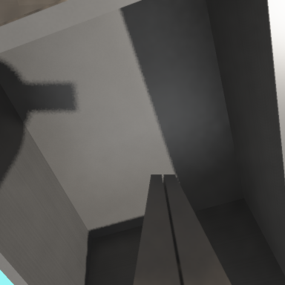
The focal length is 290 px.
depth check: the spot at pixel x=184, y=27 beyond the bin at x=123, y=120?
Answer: No
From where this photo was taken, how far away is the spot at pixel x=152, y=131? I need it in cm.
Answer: Approximately 20.4 cm
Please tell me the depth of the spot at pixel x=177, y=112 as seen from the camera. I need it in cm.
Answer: Approximately 19.7 cm
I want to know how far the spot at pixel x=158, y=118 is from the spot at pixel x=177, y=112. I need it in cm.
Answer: Approximately 1.4 cm
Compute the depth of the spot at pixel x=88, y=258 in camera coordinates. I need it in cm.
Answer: Approximately 23.2 cm
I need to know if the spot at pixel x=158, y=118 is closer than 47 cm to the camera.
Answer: Yes
